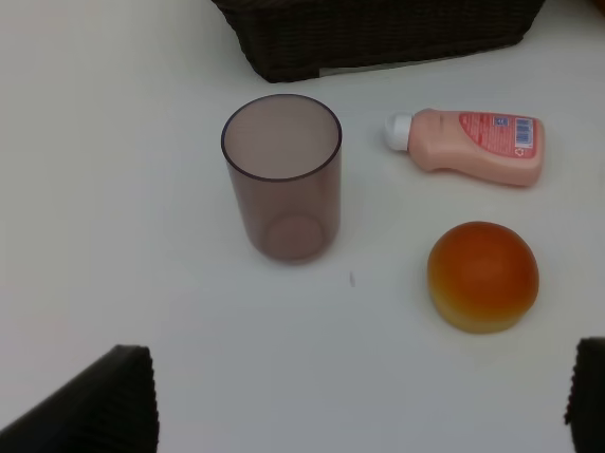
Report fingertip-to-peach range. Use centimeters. about 26.3 centimeters
